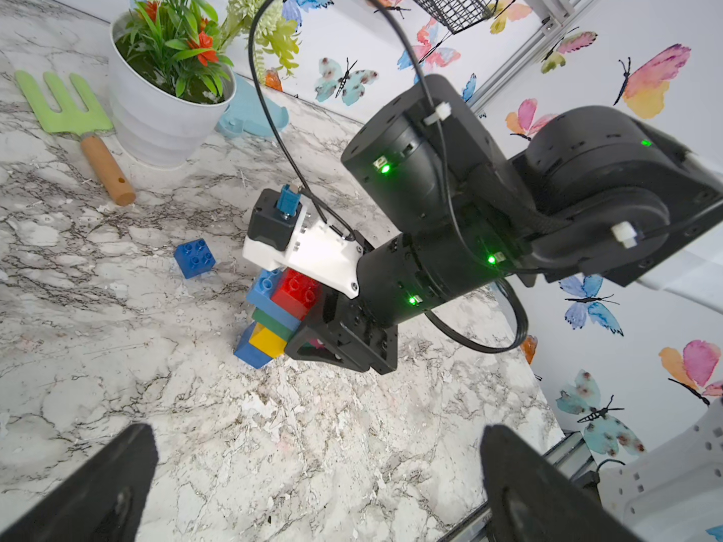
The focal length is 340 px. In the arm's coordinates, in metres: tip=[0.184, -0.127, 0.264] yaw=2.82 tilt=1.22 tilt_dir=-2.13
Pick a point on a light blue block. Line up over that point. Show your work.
Light blue block: at (277, 314)
Spot straight below the gripper: (133, 501)
Error right in the image ≈ 0.053 m
Error up in the image ≈ 0.113 m
Image right, in the arm's axes = (cos(yaw), sin(yaw)) = (cos(2.82), sin(2.82)) = (-0.949, 0.316)
Image up, in the arm's axes = (-sin(yaw), cos(yaw)) = (-0.316, -0.949)
Move = error right · image right + error up · image up = 0.053 · (-0.949, 0.316) + 0.113 · (-0.316, -0.949) = (-0.086, -0.090) m
Target = tip + move = (0.184, -0.127) + (-0.086, -0.090) = (0.098, -0.217) m
Distance to move = √((-0.086)² + (-0.090)²) = 0.124 m
Already lined up (within 0.02 m)? 0.124 ≥ 0.02, so no
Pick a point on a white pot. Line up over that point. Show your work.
White pot: at (157, 120)
Spot straight below the gripper: (133, 501)
Error right in the image ≈ -0.087 m (measured in the arm's xy plane; from this camera angle, the point appears right of the landing spot)
Error up in the image ≈ 0.296 m
Image right, in the arm's axes = (cos(yaw), sin(yaw)) = (cos(2.82), sin(2.82)) = (-0.949, 0.316)
Image up, in the arm's axes = (-sin(yaw), cos(yaw)) = (-0.316, -0.949)
Move = error right · image right + error up · image up = -0.087 · (-0.949, 0.316) + 0.296 · (-0.316, -0.949) = (-0.011, -0.308) m
Target = tip + move = (0.184, -0.127) + (-0.011, -0.308) = (0.173, -0.435) m
Distance to move = √((-0.011)² + (-0.308)²) = 0.308 m
Already lined up (within 0.02 m)? 0.308 ≥ 0.02, so no
